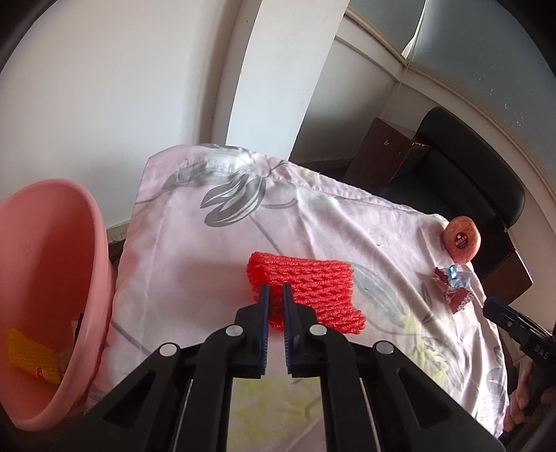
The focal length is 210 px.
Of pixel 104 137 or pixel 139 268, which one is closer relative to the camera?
pixel 139 268

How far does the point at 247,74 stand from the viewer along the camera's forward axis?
413mm

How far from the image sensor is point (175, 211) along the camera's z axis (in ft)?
0.59

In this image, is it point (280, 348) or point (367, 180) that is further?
point (367, 180)

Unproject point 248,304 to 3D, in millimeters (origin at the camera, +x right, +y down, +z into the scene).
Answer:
(-21, 50, 152)

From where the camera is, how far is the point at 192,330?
0.409ft

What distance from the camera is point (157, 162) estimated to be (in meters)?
0.20

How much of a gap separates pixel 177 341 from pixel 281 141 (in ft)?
2.23

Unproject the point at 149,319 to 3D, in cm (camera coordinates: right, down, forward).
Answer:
(-8.3, 5.5, 11.5)

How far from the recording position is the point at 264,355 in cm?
7.1

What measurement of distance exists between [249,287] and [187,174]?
13.9 cm

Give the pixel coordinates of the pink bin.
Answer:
(52, 278)

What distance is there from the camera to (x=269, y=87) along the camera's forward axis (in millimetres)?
477

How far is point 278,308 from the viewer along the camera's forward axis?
0.12 metres

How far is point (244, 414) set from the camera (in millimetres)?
97

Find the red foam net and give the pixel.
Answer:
[312, 288]

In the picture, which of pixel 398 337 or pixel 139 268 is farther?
pixel 398 337

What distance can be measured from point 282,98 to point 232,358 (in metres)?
0.64

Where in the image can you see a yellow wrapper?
(31,354)

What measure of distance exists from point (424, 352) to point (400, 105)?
1.62 meters
